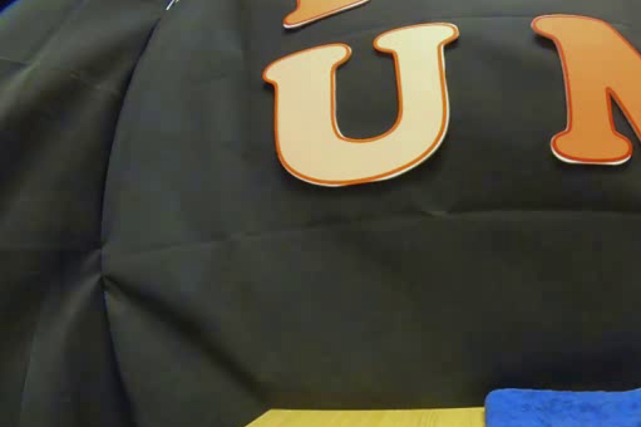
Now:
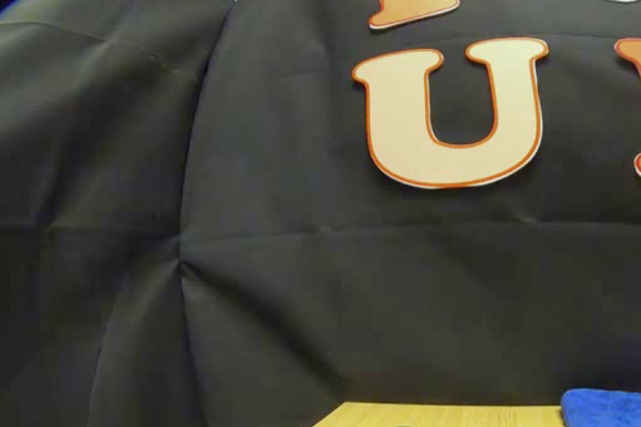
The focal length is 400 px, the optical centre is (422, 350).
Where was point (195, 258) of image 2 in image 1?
[115, 271]
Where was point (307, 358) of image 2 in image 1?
[229, 367]
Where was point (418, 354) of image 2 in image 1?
[333, 359]
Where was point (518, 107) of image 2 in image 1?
[424, 94]
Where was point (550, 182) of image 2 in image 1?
[460, 171]
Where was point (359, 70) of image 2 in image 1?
[269, 71]
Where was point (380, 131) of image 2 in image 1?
[287, 130]
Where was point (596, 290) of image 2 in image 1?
[514, 284]
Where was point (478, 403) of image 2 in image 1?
[400, 407]
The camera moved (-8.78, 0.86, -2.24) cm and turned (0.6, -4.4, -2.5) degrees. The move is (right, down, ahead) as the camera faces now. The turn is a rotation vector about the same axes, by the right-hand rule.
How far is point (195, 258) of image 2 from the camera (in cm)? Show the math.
In image 1: (115, 271)
Lens distortion: too large to triangulate
Depth by eye ≈ 60.8 cm
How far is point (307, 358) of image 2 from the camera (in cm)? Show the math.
In image 1: (229, 367)
Lens distortion: too large to triangulate
Depth by eye ≈ 67.8 cm
